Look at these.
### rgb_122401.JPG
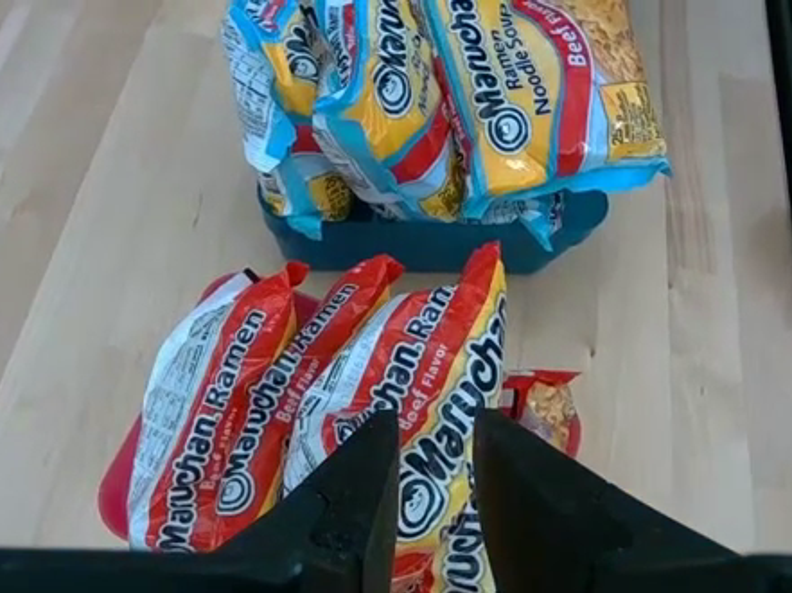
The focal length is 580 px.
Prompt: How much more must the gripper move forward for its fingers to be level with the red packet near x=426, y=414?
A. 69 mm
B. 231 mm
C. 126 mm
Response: A

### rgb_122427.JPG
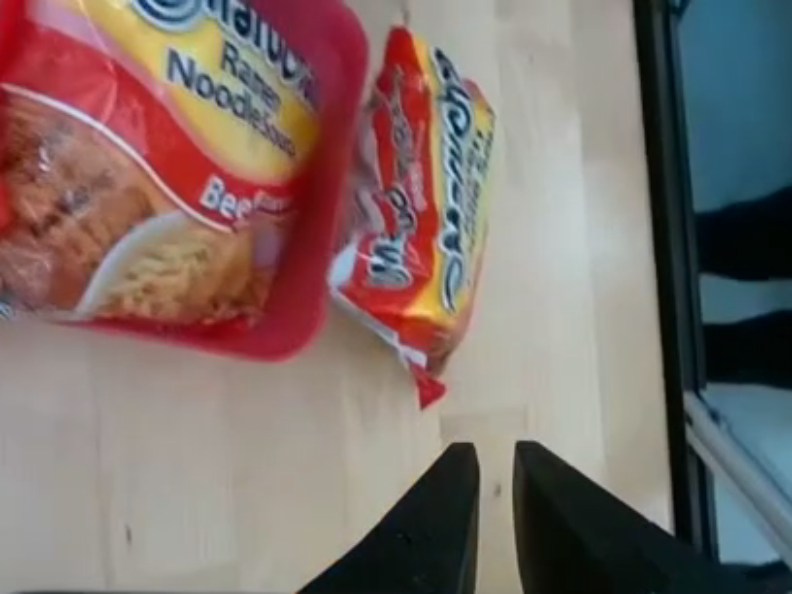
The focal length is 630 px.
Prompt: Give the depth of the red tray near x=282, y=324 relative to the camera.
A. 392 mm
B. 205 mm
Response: B

